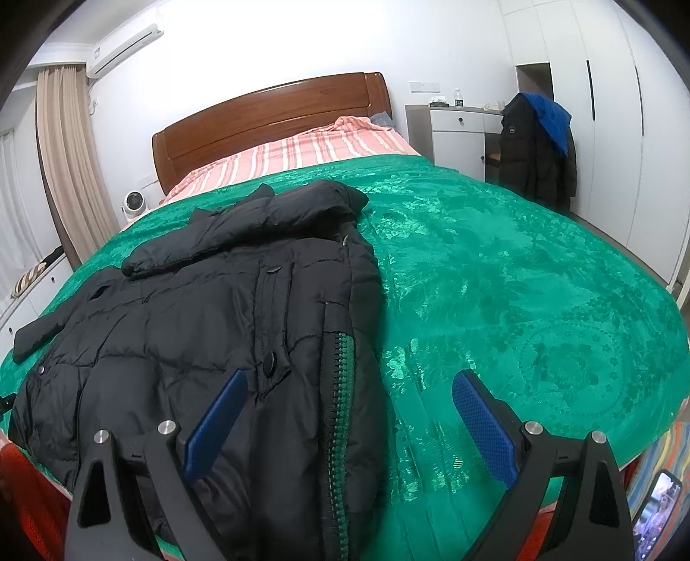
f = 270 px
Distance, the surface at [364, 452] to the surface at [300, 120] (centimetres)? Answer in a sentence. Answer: The vector from the surface at [364, 452] to the surface at [300, 120] has a length of 193.3 cm.
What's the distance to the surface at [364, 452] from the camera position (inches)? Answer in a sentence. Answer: The estimated depth of the surface at [364, 452] from the camera is 4.2 in.
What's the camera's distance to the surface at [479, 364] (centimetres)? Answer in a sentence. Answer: From the viewpoint of this photo, the surface at [479, 364] is 16.8 cm away.
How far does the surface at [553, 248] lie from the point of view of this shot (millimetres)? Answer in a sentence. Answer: Looking through the camera, the surface at [553, 248] is about 267 mm away.
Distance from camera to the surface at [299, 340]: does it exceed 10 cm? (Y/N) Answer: Y
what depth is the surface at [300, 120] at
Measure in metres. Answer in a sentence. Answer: From where the picture was taken, the surface at [300, 120] is about 1.512 m away.
